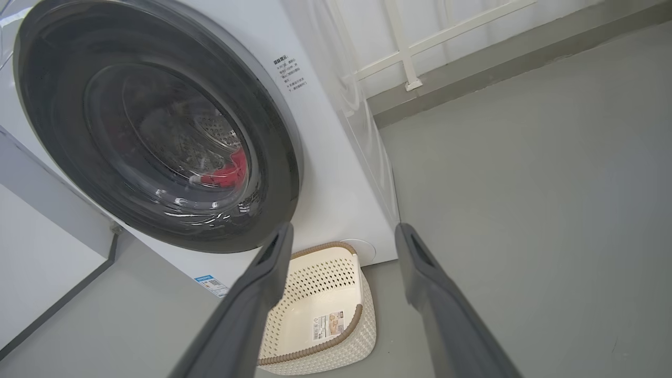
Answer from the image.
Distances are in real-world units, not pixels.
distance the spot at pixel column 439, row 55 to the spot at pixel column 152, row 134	47.5 inches
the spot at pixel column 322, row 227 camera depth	23.0 inches
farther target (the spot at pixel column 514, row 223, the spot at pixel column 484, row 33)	the spot at pixel column 484, row 33
